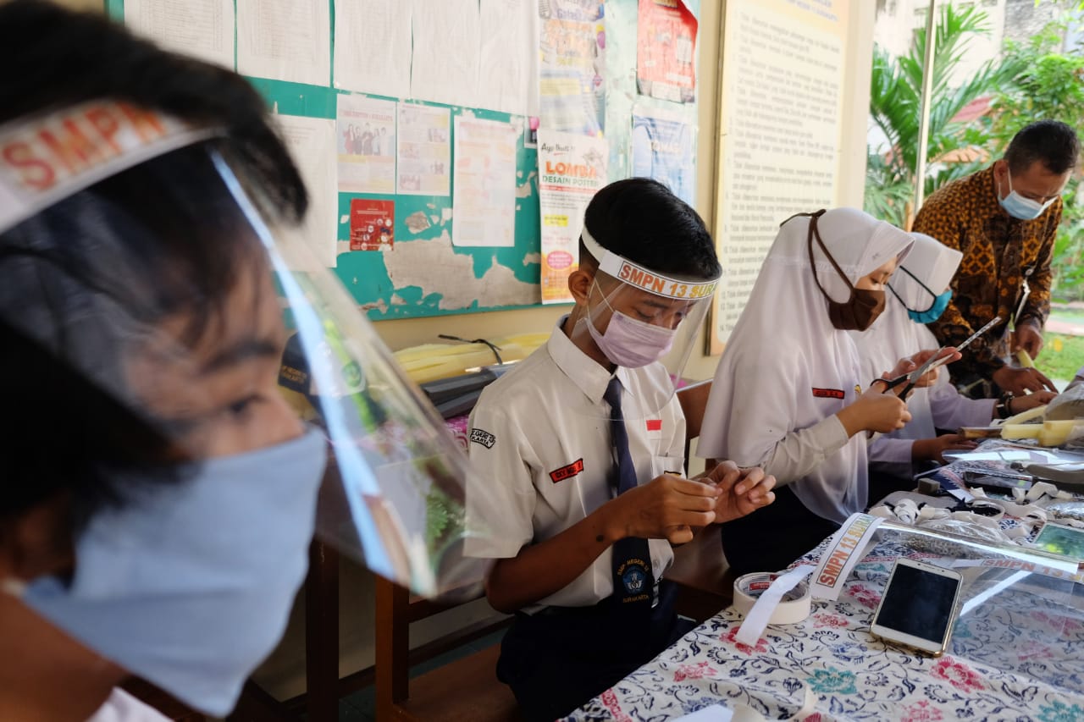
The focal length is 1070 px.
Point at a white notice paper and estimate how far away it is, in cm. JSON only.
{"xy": [316, 179], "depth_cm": 177.2}
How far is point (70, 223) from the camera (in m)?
0.587
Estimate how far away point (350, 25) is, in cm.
179.1
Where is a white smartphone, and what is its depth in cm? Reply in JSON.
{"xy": [918, 607], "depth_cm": 108.1}
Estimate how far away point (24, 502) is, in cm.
59.0
